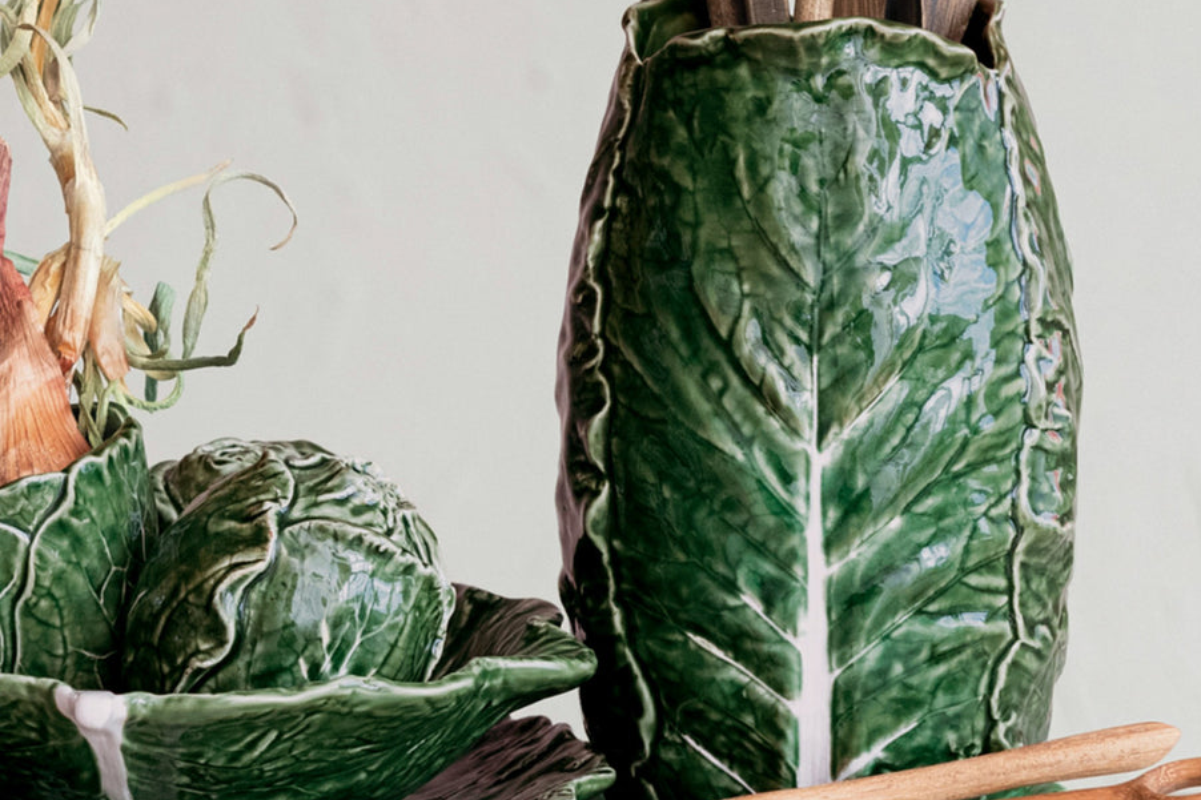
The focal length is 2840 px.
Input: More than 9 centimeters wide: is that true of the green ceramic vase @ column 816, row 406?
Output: yes
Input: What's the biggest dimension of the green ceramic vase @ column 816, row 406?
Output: 24 centimeters
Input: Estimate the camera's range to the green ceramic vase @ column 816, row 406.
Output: 90 centimeters
